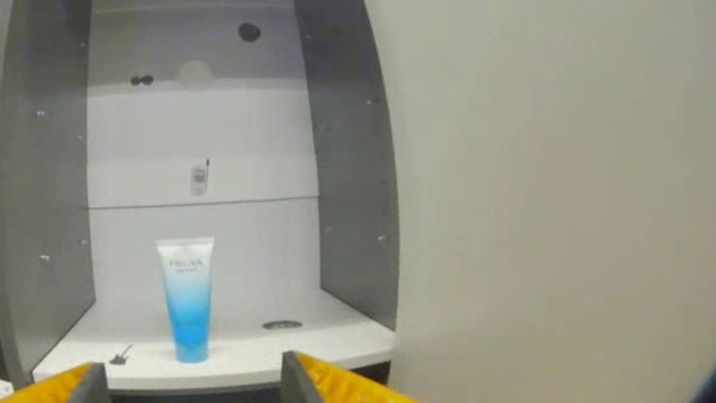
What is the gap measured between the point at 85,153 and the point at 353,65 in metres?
0.42

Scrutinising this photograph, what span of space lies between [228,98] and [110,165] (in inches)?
9.16

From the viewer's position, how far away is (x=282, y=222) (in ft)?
2.06

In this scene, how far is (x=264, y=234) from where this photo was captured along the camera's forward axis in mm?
616

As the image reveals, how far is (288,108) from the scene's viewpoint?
63.8 cm

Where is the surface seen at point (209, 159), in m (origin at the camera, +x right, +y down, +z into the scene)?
(-0.232, -0.075, 0.581)

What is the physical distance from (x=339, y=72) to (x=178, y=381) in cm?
46.0

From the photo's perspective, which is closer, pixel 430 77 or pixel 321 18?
pixel 430 77

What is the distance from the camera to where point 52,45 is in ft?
1.06

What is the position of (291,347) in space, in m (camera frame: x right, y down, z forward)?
(-0.057, 0.174, 0.388)

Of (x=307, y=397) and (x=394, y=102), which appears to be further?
(x=394, y=102)

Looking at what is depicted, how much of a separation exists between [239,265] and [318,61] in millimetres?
386

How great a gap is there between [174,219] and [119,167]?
0.13 meters

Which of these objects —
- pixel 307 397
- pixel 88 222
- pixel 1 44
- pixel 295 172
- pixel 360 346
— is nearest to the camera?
pixel 307 397

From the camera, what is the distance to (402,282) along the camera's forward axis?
38.1 cm

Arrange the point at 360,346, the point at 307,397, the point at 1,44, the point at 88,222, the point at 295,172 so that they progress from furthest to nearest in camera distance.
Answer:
the point at 295,172, the point at 88,222, the point at 360,346, the point at 1,44, the point at 307,397

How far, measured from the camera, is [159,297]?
544 mm

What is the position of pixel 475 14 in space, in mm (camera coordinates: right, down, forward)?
(100, -143, 249)

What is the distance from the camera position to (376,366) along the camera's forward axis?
37.7 cm

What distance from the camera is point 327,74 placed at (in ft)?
1.81

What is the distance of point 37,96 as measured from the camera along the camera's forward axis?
293 mm

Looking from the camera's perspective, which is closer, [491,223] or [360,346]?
[491,223]

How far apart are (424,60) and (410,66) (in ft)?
0.08
